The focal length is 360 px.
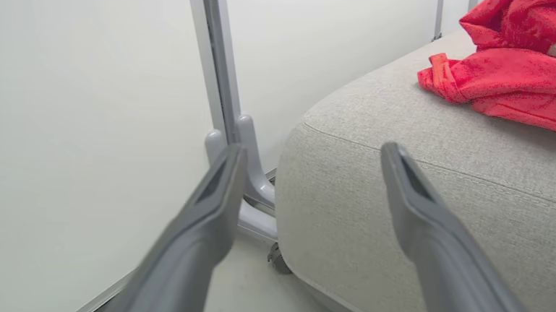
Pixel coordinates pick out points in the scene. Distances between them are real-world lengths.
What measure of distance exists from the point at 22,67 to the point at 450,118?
1.567ft

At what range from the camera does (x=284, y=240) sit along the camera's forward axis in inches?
19.87

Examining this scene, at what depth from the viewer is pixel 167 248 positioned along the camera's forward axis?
0.074 metres

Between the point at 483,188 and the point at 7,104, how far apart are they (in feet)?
1.651

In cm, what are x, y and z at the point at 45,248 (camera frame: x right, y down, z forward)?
(-29.8, 11.9, 49.7)

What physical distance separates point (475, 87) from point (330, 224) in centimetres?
21.7

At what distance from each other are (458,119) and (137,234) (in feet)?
1.663

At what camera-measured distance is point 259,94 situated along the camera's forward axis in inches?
28.58

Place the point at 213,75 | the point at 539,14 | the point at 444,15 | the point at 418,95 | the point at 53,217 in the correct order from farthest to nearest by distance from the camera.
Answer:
the point at 444,15, the point at 213,75, the point at 53,217, the point at 418,95, the point at 539,14

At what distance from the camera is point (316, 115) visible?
44.7 centimetres

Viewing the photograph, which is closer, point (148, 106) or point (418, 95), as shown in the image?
point (418, 95)

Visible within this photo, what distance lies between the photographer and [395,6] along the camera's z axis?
1.030m

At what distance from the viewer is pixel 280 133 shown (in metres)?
0.811

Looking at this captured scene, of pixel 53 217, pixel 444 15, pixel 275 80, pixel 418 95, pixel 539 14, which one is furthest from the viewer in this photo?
pixel 444 15

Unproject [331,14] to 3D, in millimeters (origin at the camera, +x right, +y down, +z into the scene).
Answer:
(129, -341, 816)

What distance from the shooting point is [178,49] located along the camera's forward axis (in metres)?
0.560

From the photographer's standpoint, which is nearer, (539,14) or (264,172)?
(539,14)

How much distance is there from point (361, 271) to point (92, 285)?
0.403 metres

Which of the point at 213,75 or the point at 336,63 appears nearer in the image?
the point at 213,75

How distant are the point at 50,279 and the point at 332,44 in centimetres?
71.2

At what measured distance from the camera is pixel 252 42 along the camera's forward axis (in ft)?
2.199

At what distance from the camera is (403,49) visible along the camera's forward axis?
1146 mm

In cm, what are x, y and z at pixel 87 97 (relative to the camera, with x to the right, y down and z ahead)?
(-24.5, -7.8, 48.3)
